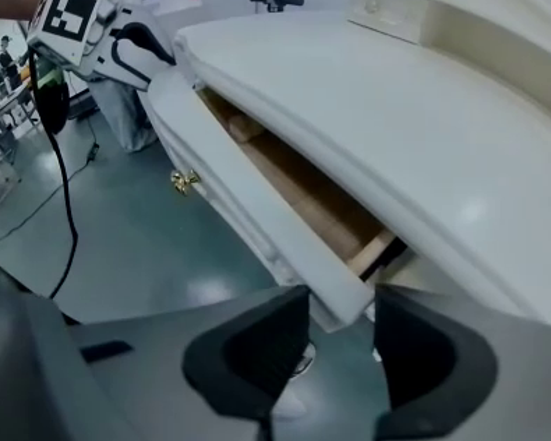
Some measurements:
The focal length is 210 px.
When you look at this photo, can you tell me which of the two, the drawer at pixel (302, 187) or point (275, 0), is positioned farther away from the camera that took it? Point (275, 0)
